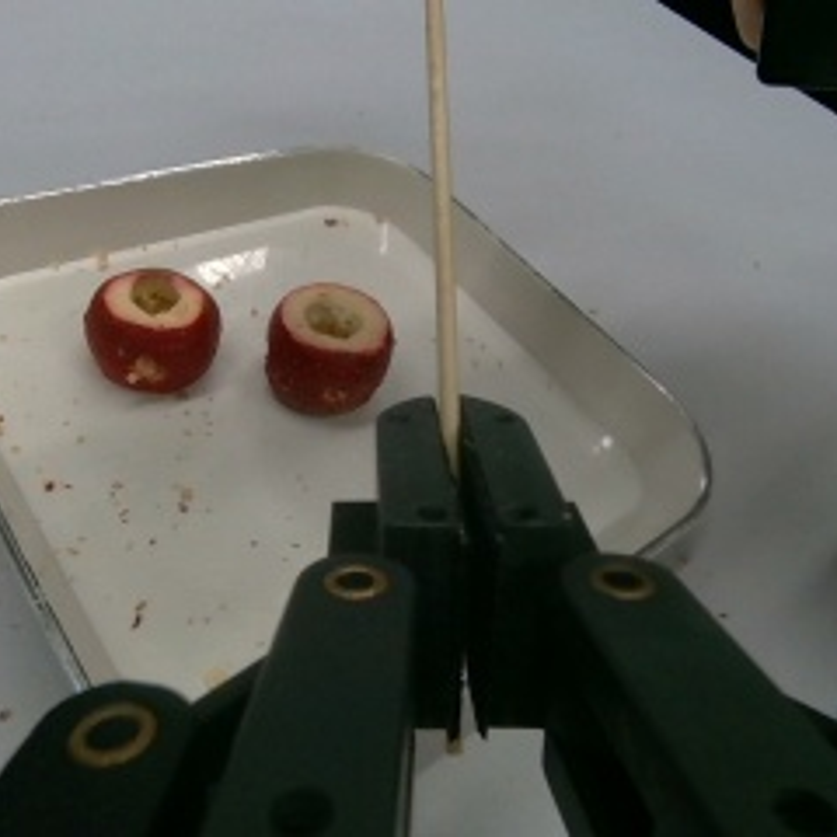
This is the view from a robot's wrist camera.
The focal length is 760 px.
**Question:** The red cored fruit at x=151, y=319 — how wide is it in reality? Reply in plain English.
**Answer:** It measures about 28 mm.

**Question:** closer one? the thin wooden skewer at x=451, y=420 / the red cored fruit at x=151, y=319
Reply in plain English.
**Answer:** The thin wooden skewer is nearer.

